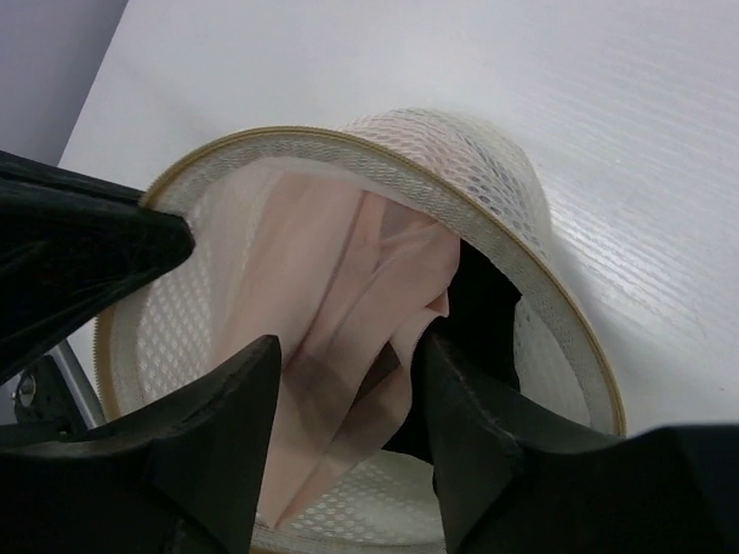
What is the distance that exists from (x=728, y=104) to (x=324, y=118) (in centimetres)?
19.8

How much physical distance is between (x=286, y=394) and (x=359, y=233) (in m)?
0.06

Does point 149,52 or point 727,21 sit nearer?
point 727,21

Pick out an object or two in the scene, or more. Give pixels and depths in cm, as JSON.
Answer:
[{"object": "bag", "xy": [547, 291], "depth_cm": 11.4}, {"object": "pale pink bra", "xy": [328, 279], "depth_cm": 14.1}]

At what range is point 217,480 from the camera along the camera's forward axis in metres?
0.09

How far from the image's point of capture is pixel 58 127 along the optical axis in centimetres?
50.4

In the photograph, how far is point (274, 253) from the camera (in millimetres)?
144

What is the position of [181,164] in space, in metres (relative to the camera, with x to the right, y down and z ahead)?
(-0.050, -0.030, 0.126)

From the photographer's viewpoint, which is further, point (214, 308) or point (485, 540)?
point (214, 308)

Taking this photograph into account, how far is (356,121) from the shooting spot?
27.0 cm

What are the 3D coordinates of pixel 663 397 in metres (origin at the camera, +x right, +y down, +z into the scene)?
(0.106, 0.044, 0.172)

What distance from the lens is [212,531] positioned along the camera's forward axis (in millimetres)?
82

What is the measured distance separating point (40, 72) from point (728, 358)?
0.59 meters

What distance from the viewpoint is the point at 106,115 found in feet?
1.49

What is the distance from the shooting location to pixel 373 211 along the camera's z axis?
0.450 feet

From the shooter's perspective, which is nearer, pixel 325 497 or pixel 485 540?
pixel 485 540

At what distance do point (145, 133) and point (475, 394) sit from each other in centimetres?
40.5

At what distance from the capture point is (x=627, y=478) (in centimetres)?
3.7
